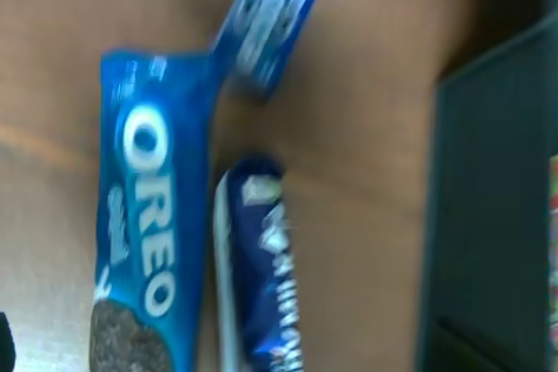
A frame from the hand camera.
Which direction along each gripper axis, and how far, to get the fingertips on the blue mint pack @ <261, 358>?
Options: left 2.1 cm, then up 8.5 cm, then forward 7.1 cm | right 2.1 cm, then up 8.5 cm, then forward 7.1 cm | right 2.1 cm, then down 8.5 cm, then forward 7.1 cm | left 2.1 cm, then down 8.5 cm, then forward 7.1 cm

right 2.1 cm, then down 8.5 cm, then forward 7.1 cm

